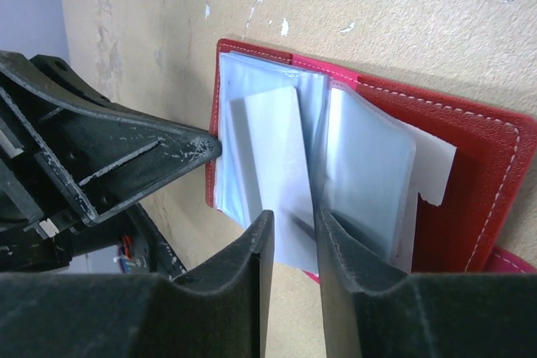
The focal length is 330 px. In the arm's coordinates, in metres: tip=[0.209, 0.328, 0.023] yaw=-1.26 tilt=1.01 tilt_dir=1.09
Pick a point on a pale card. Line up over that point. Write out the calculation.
Pale card: at (273, 154)
Spot straight below the gripper: (294, 216)
Offset right in the picture ≈ -0.013 m
Offset up in the picture ≈ 0.026 m
Picture right, in the arm's axes = (cos(yaw), sin(yaw)) = (cos(-1.26), sin(-1.26)) = (0.306, -0.952)
Picture up, in the arm's axes = (-sin(yaw), cos(yaw)) = (0.952, 0.306)
Move = offset right · picture right + offset up · picture up = -0.013 · (0.306, -0.952) + 0.026 · (0.952, 0.306) = (0.021, 0.020) m
New position = tip + move = (0.209, 0.328) + (0.021, 0.020) = (0.230, 0.348) m
Length of the move = √(0.021² + 0.020²) = 0.029 m
Lined up already (within 0.02 m)? 0.029 ≥ 0.02, so no
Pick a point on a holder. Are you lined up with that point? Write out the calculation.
Holder: at (485, 169)
Spot straight below the gripper: (294, 216)
Offset right in the picture ≈ 0.073 m
Offset up in the picture ≈ 0.031 m
Picture right, in the arm's axes = (cos(yaw), sin(yaw)) = (cos(-1.26), sin(-1.26)) = (0.306, -0.952)
Picture up, in the arm's axes = (-sin(yaw), cos(yaw)) = (0.952, 0.306)
Move = offset right · picture right + offset up · picture up = 0.073 · (0.306, -0.952) + 0.031 · (0.952, 0.306) = (0.052, -0.060) m
New position = tip + move = (0.209, 0.328) + (0.052, -0.060) = (0.261, 0.268) m
Length of the move = √(0.052² + (-0.060)²) = 0.079 m
Lined up (within 0.02 m)? 0.079 ≥ 0.02, so no
